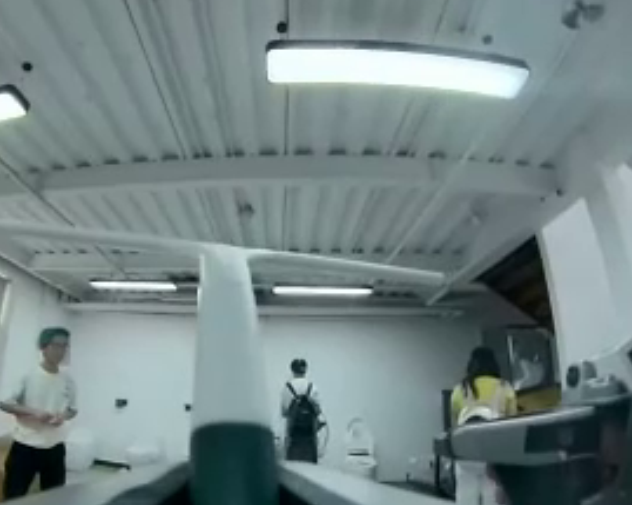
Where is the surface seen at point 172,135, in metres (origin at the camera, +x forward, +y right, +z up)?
(2.189, -0.912, 0.803)

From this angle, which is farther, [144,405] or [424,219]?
[144,405]

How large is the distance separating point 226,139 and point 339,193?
44.85 inches

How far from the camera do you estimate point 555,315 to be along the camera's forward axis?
9.613 ft

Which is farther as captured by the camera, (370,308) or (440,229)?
(370,308)

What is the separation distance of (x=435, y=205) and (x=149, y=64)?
231.8 cm

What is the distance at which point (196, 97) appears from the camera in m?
1.935

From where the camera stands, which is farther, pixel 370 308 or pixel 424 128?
pixel 370 308

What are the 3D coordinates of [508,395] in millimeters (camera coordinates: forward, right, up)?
(2284, 1352, -928)

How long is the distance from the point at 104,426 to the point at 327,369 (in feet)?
11.297

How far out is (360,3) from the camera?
60.23 inches

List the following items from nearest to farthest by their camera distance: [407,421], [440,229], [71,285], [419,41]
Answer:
[419,41] < [440,229] < [71,285] < [407,421]

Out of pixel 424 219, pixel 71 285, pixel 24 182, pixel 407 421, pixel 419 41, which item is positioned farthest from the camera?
pixel 407 421

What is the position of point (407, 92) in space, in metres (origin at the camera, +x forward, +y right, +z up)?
(2.072, 0.556, 0.929)

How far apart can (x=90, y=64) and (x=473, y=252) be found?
151.26 inches

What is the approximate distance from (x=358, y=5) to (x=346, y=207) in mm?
1912

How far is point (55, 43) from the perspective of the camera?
4.550 ft

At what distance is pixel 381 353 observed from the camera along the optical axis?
17.070 ft

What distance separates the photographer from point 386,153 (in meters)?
2.580

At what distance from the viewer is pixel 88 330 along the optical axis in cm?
463.9

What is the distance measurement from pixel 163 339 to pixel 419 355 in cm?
382.9

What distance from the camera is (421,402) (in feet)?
16.537

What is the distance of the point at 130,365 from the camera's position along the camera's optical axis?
14.906ft
